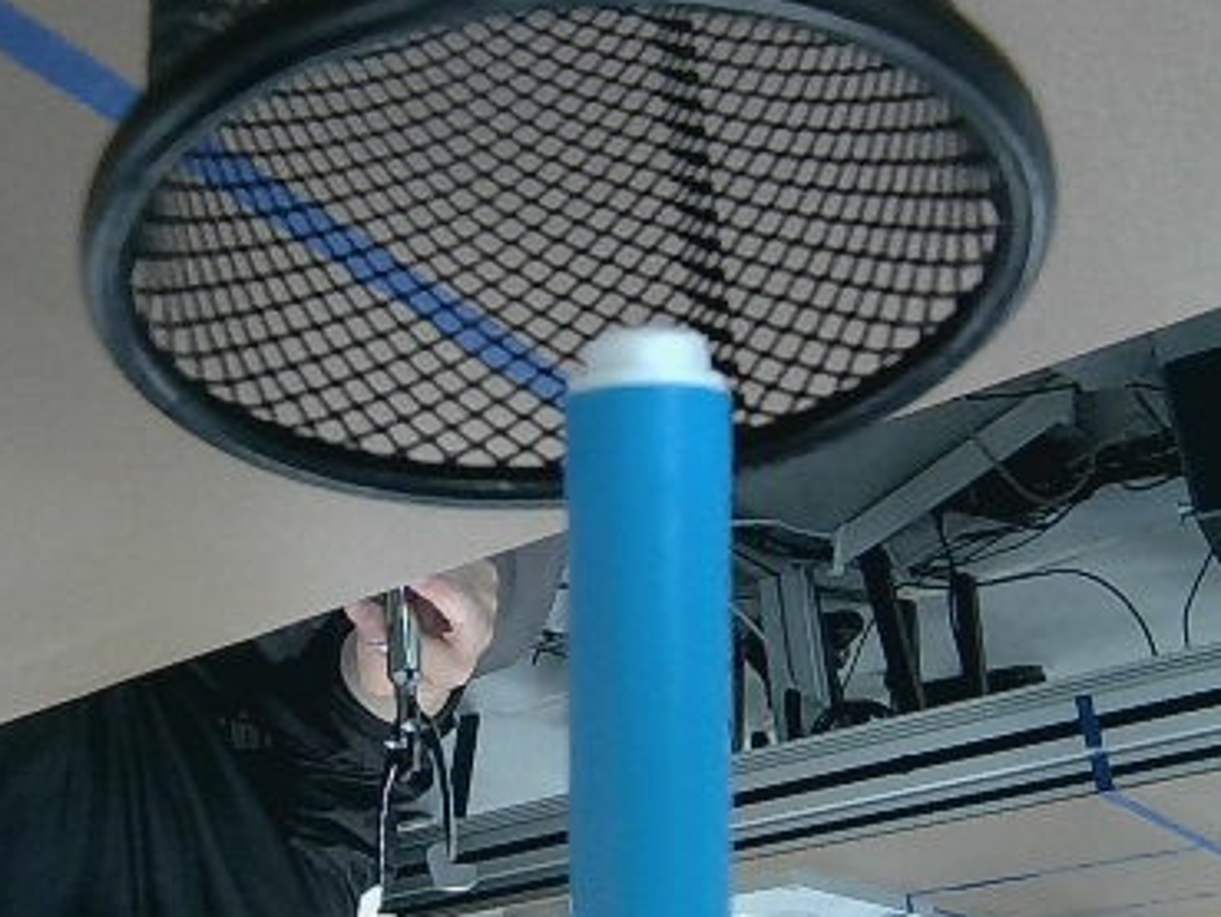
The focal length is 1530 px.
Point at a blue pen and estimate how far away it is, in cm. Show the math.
Pixel: (650, 855)
Edges: (569, 841), (728, 840)
Size in the image = √((728 − 569)² + (841 − 840)²) = 159 px
Real size ≈ 1.3 cm
Depth = focal length × real size ÷ size in the image = 1530 × 1.3 ÷ 159 = 12.5 cm
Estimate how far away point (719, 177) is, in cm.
18.4
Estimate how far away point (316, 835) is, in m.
1.09
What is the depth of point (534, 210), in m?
0.19
